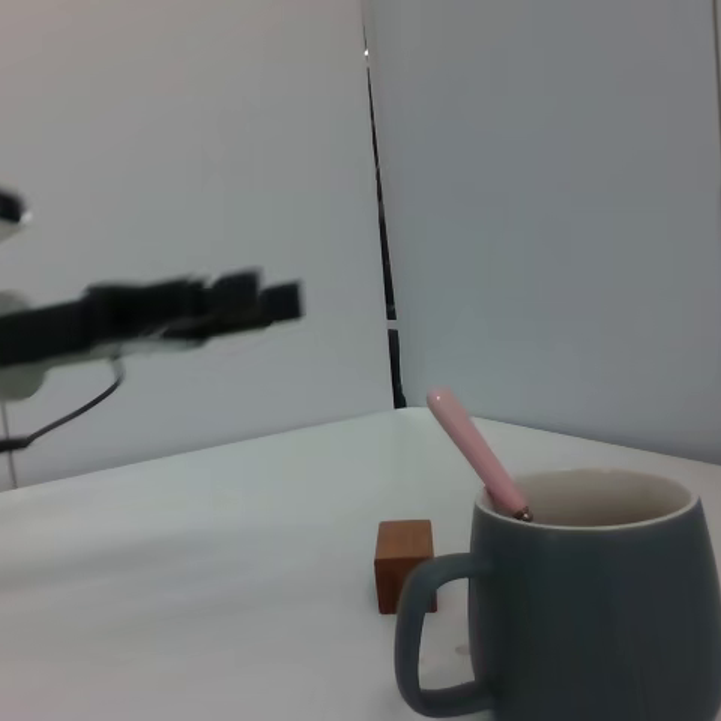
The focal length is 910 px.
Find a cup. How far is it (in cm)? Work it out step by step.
Location: (598, 622)
Endpoints: (401, 595), (720, 595)
Apparent span = 720 - 401 = 319 px
Actual span ~ 11.3 cm
Distance = focal length * actual span / apparent span = 910 * 11.3 / 319 = 32.2 cm
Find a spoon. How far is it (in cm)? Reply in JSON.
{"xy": [470, 442], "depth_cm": 37.1}
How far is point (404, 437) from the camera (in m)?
0.86
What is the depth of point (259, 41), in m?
0.88
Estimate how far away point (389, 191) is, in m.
0.96
